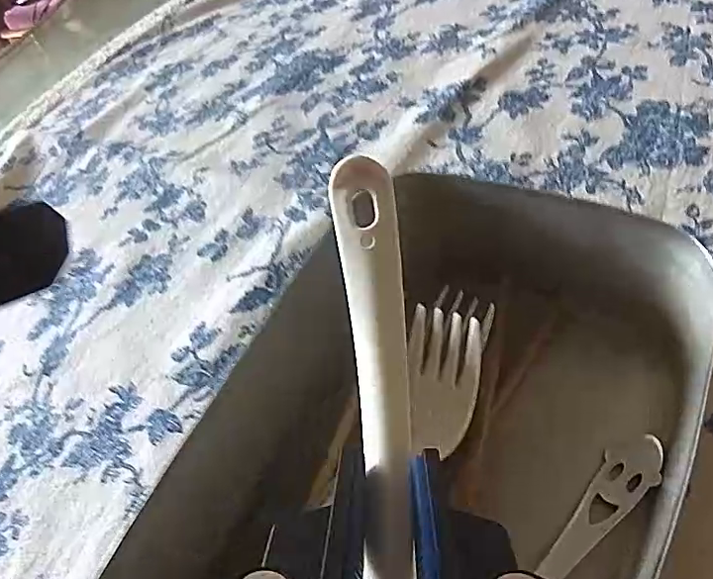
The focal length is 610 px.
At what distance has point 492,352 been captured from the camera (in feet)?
0.685

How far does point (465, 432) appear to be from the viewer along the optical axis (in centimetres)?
17.9

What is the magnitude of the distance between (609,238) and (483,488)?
8.8 centimetres

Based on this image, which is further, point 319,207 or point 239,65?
point 239,65

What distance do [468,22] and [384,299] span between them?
0.322 m

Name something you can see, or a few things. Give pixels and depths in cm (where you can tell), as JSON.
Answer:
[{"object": "smiling-face cutout", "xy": [619, 483], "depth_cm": 16.7}, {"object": "metal tray", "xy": [699, 365]}]

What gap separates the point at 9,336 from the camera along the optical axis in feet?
0.922

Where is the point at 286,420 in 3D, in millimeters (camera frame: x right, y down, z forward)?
(-23, 42, 193)

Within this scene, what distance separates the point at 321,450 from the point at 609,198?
0.163 metres

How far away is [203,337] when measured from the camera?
0.248m

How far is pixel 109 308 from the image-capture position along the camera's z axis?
0.275 m

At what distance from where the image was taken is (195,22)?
19.56 inches

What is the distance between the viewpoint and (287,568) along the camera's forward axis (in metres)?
0.081

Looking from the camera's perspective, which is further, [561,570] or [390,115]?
[390,115]

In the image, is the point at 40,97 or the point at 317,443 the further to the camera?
the point at 40,97

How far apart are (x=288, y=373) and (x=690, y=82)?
278 millimetres

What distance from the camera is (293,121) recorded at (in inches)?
13.44

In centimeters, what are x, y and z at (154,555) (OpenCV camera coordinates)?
(-5.5, 7.1, 14.7)
